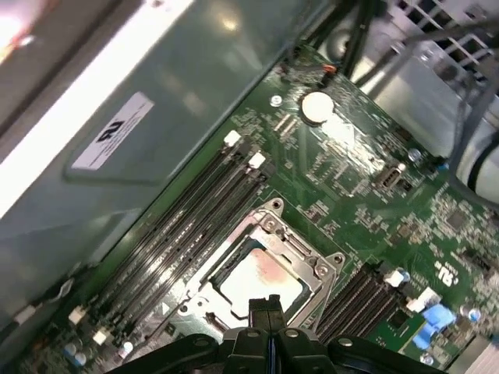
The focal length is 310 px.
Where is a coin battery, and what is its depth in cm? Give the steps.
Pixel: (316, 105)
Edges: (299, 109), (334, 109)
Size in the image = 334 - 299 = 35 px
Physical size ≈ 2.3 cm
Distance from the camera = focal length × physical size / size in the image = 310 × 2.3 / 35 = 20.4 cm
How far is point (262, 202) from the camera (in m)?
0.207
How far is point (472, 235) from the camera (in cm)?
21.0
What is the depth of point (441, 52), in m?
0.216
